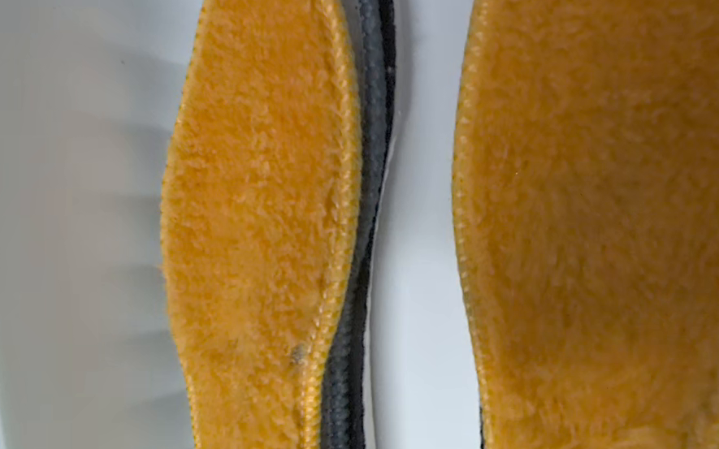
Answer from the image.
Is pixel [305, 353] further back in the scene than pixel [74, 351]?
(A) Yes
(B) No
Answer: B
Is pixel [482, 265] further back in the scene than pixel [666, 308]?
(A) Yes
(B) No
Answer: A
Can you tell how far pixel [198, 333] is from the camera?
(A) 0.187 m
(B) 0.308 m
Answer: A
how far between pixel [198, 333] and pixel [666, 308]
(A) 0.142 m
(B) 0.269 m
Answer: A
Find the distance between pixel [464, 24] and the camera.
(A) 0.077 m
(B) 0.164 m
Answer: B
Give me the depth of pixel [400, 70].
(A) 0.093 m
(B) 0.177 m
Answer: B
